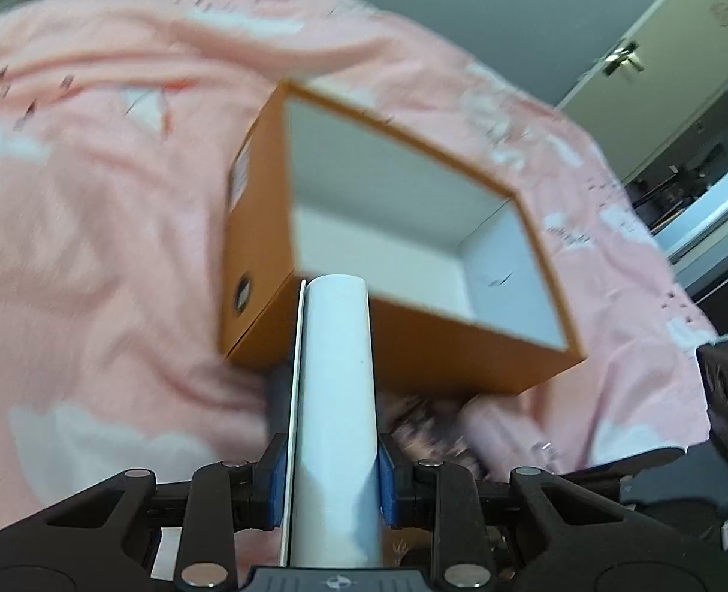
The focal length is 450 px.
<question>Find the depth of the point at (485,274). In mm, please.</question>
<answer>Around 499 millimeters.</answer>
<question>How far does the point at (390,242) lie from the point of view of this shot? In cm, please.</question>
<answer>Around 48.6 centimeters.</answer>
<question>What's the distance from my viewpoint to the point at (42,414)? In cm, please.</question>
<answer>Around 16.5 centimeters.</answer>
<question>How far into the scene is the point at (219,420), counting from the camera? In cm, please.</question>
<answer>Around 25.5 centimeters.</answer>
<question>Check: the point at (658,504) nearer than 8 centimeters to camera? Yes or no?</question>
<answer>No.</answer>
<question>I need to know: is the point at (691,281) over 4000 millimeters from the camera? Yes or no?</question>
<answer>No.</answer>
